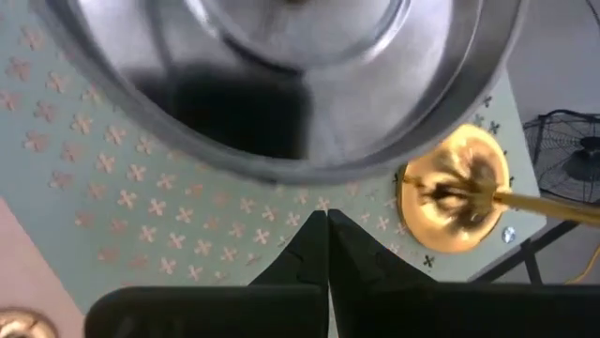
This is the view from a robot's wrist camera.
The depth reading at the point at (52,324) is 252 millimeters.
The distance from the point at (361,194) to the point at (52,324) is 281 millimeters.
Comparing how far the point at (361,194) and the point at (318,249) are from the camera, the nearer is the point at (318,249).
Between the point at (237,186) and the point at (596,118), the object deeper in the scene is the point at (596,118).
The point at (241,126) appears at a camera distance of 115 millimeters.
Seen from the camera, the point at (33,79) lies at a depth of 110 millimeters.
